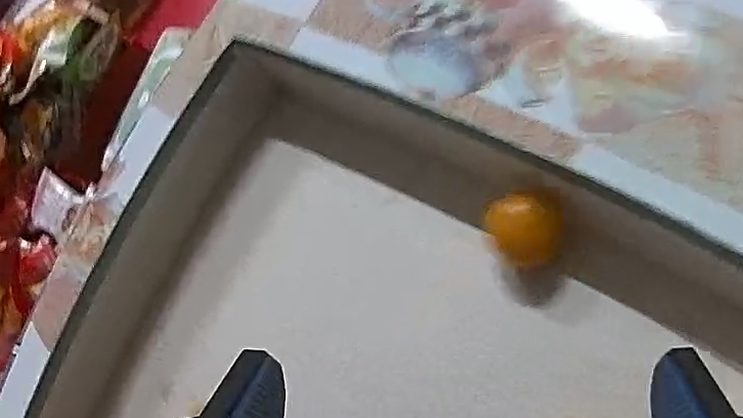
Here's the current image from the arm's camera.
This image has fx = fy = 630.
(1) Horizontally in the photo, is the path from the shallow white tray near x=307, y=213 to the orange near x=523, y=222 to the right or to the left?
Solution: Right
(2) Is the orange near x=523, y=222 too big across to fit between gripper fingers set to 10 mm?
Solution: Yes
